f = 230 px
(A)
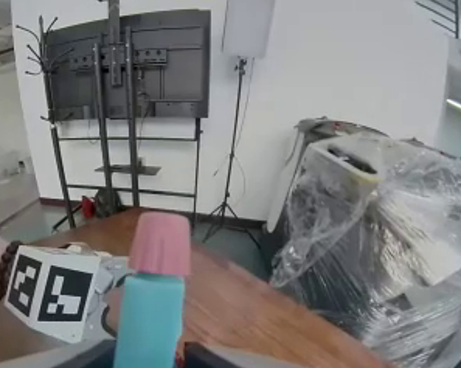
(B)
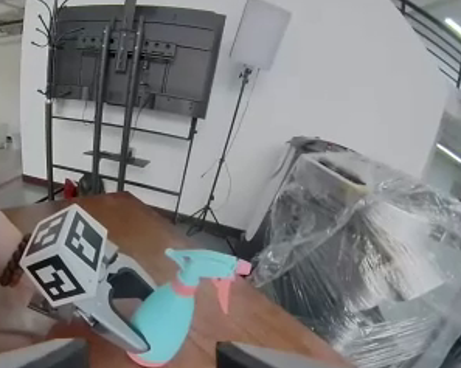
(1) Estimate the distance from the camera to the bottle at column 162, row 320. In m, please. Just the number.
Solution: 0.24
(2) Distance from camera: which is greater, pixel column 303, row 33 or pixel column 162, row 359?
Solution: pixel column 303, row 33
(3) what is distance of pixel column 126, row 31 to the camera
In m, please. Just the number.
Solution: 1.22
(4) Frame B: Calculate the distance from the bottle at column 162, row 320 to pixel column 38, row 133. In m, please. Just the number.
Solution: 2.28
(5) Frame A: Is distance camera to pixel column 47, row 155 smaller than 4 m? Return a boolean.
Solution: true
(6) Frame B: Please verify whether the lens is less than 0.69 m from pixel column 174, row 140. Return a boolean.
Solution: false
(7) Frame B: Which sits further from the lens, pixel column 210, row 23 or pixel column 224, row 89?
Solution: pixel column 224, row 89
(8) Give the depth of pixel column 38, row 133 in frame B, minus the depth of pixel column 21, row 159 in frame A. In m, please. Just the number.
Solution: -1.16
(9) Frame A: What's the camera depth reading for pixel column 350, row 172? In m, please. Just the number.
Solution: 0.54
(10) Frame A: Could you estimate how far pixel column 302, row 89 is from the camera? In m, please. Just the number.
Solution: 1.64
